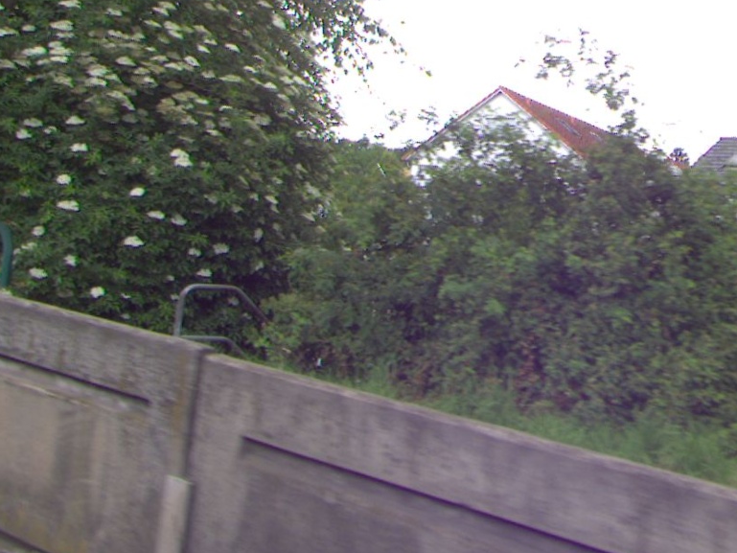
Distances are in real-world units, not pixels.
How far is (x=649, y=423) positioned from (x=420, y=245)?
10.6 feet

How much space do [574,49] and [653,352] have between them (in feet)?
7.62

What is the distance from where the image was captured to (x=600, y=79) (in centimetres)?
701

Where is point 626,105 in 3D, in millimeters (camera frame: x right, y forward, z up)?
(1884, 6727, 1212)

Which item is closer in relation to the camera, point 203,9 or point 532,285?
point 532,285

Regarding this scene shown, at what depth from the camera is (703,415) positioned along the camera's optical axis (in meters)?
5.74

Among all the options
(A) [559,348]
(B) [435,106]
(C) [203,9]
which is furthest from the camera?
(C) [203,9]

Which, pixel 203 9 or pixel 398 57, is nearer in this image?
pixel 203 9

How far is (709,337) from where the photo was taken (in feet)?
22.5

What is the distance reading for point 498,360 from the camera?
6505 mm

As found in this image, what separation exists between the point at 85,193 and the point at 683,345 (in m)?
5.79

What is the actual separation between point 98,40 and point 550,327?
5746 millimetres

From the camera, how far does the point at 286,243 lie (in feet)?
34.0

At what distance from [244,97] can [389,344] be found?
3.07 metres

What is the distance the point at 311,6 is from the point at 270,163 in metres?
6.01

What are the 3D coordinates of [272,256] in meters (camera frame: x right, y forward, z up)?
(-1.02, 11.02, 0.22)

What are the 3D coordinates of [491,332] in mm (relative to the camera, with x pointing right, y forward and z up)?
(861, 6586, -378)

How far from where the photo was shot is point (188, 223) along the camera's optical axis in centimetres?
951

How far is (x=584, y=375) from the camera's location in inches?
229

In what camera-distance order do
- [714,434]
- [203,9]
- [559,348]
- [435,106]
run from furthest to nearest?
[203,9], [435,106], [559,348], [714,434]

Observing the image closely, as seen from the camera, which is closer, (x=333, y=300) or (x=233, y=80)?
(x=333, y=300)

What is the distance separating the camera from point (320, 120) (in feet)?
32.6

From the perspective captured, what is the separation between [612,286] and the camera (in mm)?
5798
